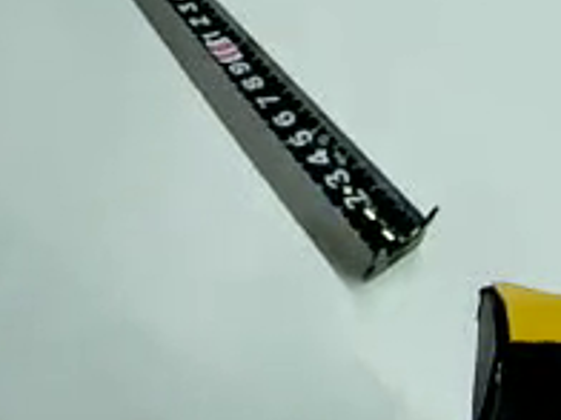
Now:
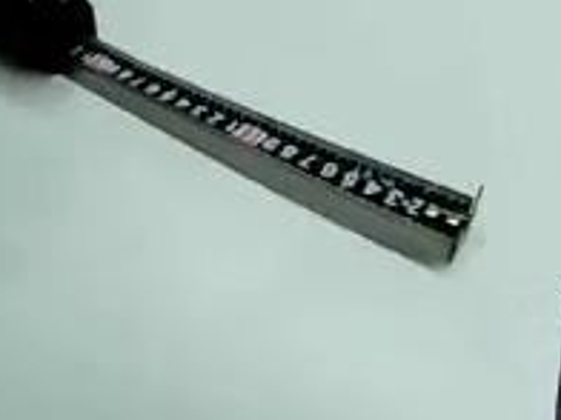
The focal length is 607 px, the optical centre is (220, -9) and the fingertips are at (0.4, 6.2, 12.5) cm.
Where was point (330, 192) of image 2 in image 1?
[273, 145]
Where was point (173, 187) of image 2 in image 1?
[126, 75]
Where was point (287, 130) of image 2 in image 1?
[264, 59]
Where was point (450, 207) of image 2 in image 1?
[392, 218]
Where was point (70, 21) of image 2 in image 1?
out of view
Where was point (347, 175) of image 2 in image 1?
[301, 132]
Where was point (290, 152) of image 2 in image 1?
[254, 84]
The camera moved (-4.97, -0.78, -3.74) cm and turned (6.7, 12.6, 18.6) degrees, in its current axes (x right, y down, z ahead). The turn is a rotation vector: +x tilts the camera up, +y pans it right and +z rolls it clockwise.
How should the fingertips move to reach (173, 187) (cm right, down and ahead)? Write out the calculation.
Same point in image 1: (126, 75)
Lens distortion: small
With the camera's turn undone = (126, 75) rotated by (-6.7, -12.6, -18.6) degrees = (27, 206)
Parallax in x = 27 - 173 = -146 px
Pixels from centre = 27 - 220 = -193 px
Depth = (focal length * move right - pixels from centre * move ahead) / parallax = (607 * (-4.97) - (-193) * (-3.74)) / (-146) = (-3016.79 - 721.82) / (-146) = -3738.61 / (-146) = 25.6 cm
Right of the camera ~ -2.1 cm
Down from the camera ~ 8.6 cm
Offset = (right, down, depth) - fingertips = (-2.1, 8.6, 25.6) - (0.4, 6.2, 12.5) = (-2.5, 2.4, 13.1) cm
Would closing now pinch that exact spot? no
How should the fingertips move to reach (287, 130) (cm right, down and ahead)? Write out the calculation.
Same point in image 1: (264, 59)
Lens distortion: small
With the camera's turn undone = (264, 59) rotated by (-6.7, -12.6, -18.6) degrees = (163, 135)
Parallax in x = 163 - 287 = -124 px
Pixels from centre = 163 - 220 = -57 px
Depth = (focal length * move right - pixels from centre * move ahead) / parallax = (607 * (-4.97) - (-57) * (-3.74)) / (-124) = (-3016.79 - 213.18) / (-124) = -3229.97 / (-124) = 26.0 cm
Right of the camera = (x - centre x) * depth / focal length = (287 - 220) * 26.0 / 607 = 2.9 cm
Down from the camera = (y - centre y) * depth / focal length = (130 - (-9)) * 26.0 / 607 = 6.0 cm
Offset = (right, down, depth) - fingertips = (2.9, 6.0, 26.0) - (0.4, 6.2, 12.5) = (2.5, -0.2, 13.5) cm
Would closing now pinch that exact spot? no
